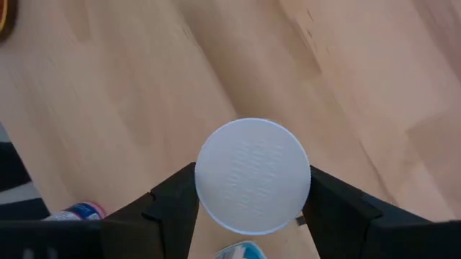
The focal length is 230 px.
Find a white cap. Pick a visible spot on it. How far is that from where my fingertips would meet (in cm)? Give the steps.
Where the fingertips would meet: pixel (251, 171), depth ≈ 10.9 cm
White cap: pixel (253, 167), depth ≈ 9.2 cm
Forward = object depth - fingertip depth = 9.2 - 10.9 = -1.7 cm
Right of the fingertips ≈ -0.1 cm
Down from the fingertips ≈ -0.4 cm
Distance = sqrt(forward^2 + right^2 + down^2) = sqrt((-1.7)^2 + (-0.1)^2 + (-0.4)^2) = 1.7 cm
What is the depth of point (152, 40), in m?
0.163
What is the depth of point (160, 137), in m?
0.171
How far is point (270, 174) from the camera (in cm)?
9.1
